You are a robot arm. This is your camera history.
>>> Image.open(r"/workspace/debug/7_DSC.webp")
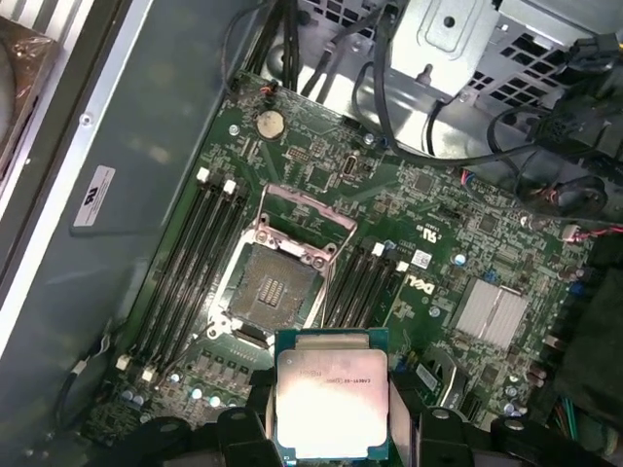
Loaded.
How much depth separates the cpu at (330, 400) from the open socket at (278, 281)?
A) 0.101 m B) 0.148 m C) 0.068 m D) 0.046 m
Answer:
B
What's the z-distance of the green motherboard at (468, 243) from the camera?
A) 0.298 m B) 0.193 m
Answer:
A
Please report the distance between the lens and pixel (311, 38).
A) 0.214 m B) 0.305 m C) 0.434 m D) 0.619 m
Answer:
B
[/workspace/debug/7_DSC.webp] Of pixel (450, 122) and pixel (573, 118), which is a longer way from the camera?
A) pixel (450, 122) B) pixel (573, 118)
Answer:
A
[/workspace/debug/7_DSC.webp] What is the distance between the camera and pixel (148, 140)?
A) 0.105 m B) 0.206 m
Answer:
B
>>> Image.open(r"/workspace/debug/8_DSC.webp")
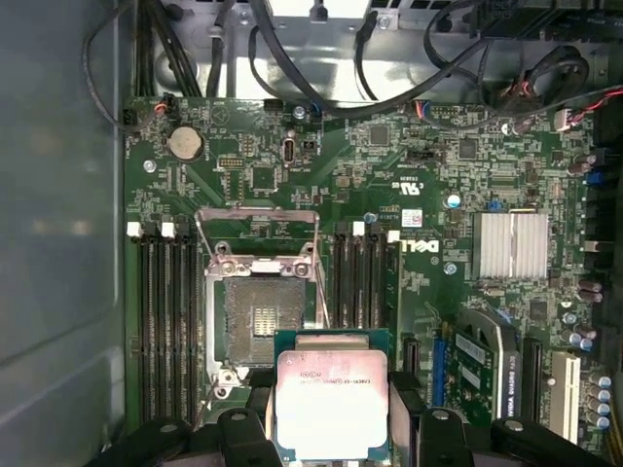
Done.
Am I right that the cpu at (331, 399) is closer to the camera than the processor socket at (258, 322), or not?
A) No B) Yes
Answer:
B
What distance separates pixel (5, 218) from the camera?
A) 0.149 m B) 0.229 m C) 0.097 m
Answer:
A
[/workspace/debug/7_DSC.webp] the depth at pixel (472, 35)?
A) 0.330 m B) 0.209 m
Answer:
B
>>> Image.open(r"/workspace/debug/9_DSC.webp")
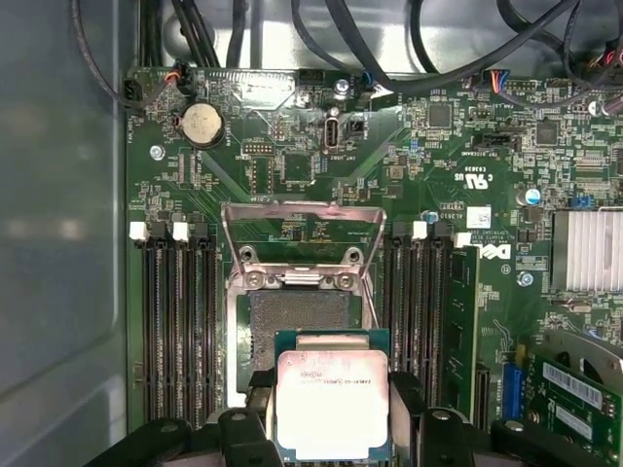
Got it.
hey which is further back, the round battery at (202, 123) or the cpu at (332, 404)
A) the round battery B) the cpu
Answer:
A
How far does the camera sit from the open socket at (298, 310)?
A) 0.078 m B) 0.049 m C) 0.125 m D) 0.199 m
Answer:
D
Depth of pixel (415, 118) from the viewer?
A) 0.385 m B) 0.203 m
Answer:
B
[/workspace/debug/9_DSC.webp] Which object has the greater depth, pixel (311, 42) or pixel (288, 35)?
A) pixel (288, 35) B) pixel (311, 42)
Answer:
A
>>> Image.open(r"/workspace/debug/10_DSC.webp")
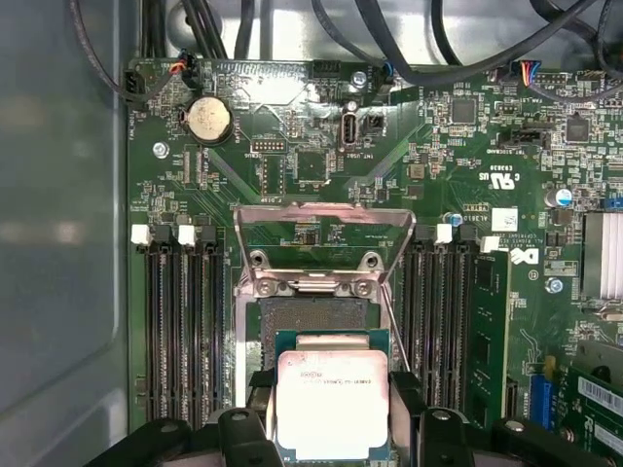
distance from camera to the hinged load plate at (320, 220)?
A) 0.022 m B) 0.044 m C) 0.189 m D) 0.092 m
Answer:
C
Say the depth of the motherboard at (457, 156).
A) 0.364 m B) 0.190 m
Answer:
B
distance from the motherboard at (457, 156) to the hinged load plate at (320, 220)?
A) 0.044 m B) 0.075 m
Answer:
B
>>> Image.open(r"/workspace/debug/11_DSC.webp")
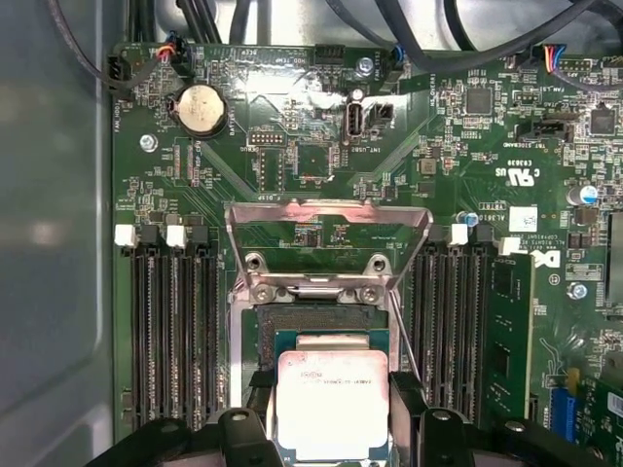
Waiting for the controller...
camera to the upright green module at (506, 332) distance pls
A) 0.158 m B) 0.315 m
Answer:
A
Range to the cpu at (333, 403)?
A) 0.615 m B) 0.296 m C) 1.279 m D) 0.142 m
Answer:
D
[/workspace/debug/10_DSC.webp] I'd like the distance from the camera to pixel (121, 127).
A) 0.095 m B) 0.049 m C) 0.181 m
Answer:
C
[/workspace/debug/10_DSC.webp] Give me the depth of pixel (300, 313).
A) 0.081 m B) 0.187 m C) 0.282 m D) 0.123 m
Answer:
B
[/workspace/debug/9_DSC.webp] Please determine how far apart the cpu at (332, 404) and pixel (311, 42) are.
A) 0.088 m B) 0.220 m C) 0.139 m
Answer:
C
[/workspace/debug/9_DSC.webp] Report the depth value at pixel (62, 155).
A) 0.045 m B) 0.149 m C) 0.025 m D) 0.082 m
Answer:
B
